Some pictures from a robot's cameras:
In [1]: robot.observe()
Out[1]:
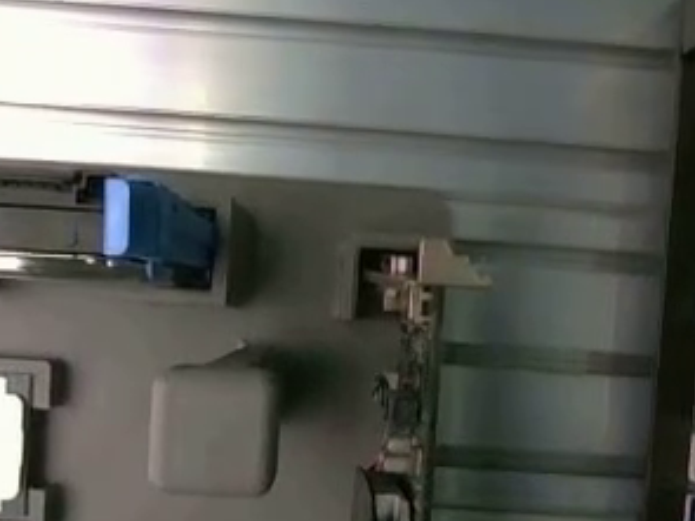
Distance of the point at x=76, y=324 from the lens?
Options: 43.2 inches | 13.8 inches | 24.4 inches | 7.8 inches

13.8 inches

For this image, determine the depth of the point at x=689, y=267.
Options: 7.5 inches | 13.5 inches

13.5 inches

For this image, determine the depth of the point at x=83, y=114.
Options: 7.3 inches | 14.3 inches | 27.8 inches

14.3 inches

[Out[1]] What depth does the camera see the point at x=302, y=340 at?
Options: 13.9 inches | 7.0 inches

13.9 inches

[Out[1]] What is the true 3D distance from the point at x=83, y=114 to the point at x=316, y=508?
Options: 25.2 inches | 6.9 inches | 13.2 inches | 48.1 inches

6.9 inches

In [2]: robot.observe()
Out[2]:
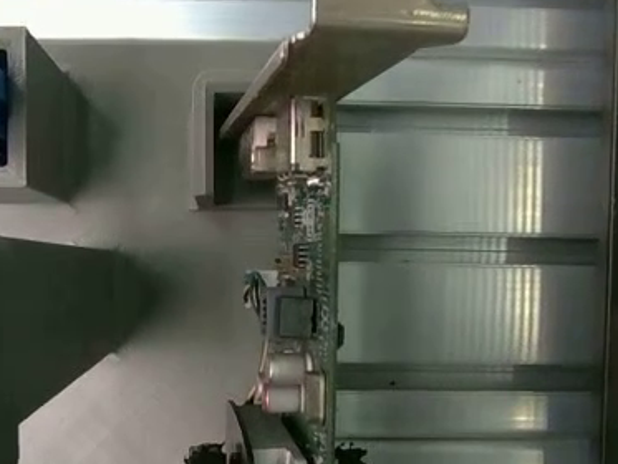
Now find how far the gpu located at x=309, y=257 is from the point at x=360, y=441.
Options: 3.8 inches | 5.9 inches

3.8 inches

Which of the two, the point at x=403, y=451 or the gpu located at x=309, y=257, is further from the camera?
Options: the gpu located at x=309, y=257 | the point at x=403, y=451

the point at x=403, y=451

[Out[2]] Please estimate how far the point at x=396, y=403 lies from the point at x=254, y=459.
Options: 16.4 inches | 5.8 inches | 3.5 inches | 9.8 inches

3.5 inches

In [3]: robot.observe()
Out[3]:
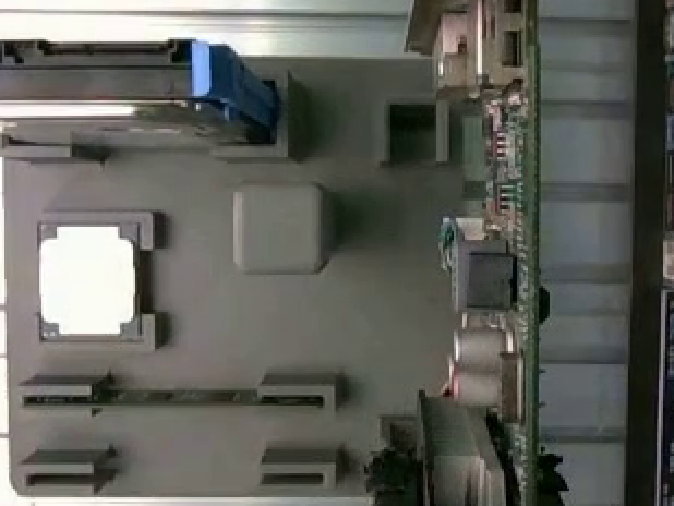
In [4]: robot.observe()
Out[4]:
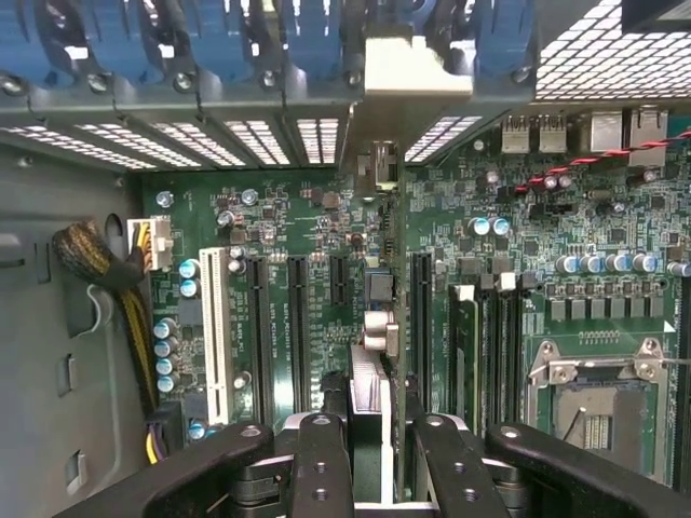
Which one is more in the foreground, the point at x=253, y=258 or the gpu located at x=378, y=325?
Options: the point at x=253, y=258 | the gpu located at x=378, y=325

the gpu located at x=378, y=325

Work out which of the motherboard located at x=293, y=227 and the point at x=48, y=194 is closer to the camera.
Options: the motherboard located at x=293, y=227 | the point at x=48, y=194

the point at x=48, y=194

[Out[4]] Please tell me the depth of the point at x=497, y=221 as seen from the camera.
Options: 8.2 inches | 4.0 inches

8.2 inches

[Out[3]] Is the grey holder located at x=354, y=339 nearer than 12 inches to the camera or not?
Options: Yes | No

No

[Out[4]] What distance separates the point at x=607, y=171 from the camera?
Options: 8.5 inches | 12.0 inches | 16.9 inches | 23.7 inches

8.5 inches

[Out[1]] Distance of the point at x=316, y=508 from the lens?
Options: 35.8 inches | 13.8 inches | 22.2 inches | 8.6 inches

13.8 inches

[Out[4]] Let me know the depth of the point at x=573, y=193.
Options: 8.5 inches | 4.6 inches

8.5 inches

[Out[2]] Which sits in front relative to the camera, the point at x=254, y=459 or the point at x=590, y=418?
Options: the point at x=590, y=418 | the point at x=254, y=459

the point at x=254, y=459

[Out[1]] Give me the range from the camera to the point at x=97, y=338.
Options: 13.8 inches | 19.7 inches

13.8 inches

